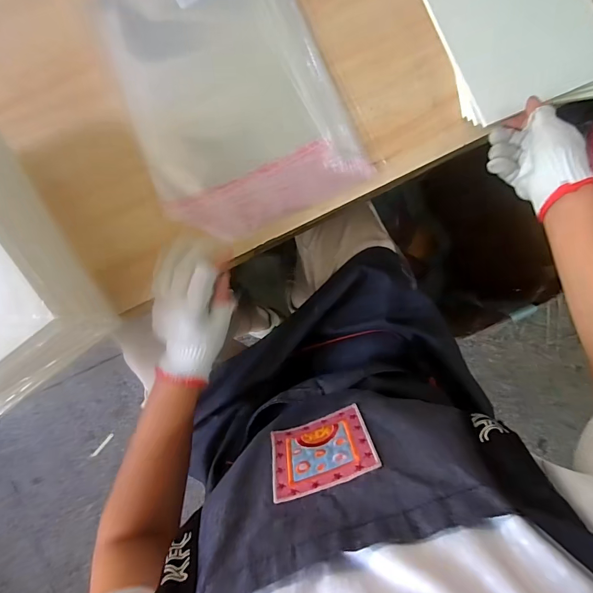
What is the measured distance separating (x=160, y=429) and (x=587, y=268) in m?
0.466

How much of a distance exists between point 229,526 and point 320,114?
46.0cm

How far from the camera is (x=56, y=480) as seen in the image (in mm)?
1242

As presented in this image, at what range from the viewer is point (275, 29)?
488mm

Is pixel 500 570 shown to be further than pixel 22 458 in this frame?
No

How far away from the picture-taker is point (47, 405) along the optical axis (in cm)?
133.1

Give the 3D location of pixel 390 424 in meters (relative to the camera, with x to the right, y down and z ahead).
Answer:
(0.072, 0.100, 0.291)

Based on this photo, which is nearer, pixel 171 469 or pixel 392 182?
pixel 171 469

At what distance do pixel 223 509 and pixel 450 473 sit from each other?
16.2 centimetres

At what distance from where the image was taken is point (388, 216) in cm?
118.9

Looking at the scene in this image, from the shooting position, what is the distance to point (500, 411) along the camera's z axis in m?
1.298

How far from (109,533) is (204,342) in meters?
0.201

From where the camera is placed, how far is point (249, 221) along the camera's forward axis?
1.566ft

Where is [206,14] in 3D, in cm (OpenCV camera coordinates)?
(-11.6, -35.7, 49.0)

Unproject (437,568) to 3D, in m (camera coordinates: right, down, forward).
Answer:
(0.070, 0.136, 0.186)

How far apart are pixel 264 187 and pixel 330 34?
21.5 cm

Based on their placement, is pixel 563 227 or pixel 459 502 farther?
pixel 563 227

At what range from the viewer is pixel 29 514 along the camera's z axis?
3.874 feet

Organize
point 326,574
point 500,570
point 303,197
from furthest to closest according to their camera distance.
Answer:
point 303,197
point 326,574
point 500,570

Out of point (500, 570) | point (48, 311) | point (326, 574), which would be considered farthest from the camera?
point (48, 311)

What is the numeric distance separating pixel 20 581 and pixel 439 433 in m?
1.663

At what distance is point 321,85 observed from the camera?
0.489 meters

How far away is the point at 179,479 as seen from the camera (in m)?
0.407
